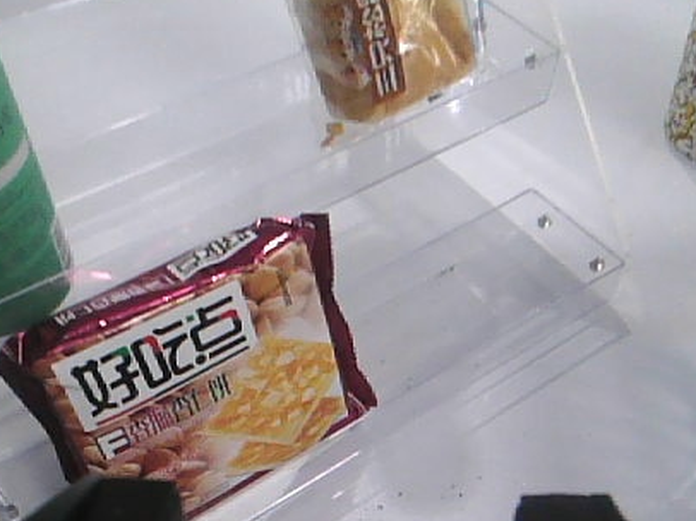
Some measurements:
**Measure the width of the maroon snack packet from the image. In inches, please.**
approx. 5.3 inches

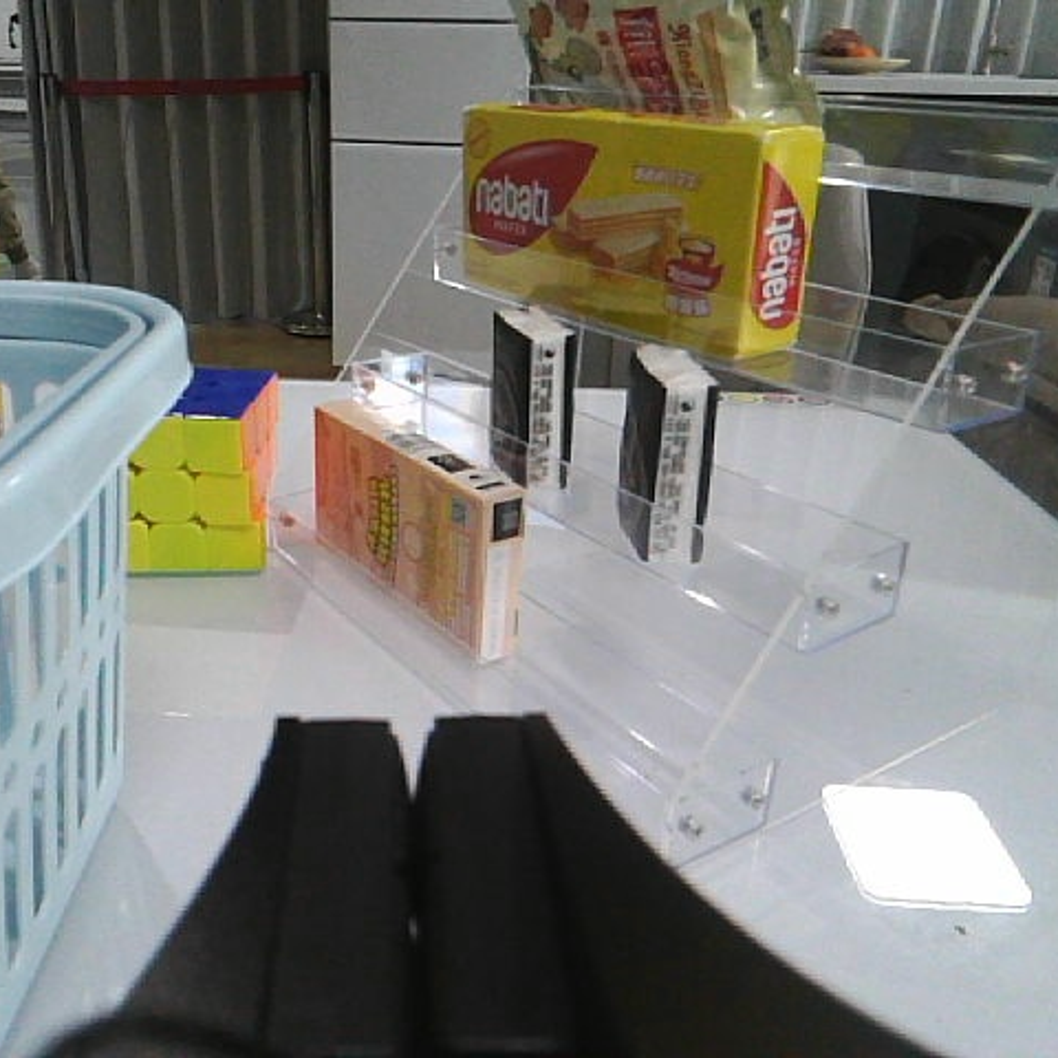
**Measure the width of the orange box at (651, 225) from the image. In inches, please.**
approx. 3.6 inches

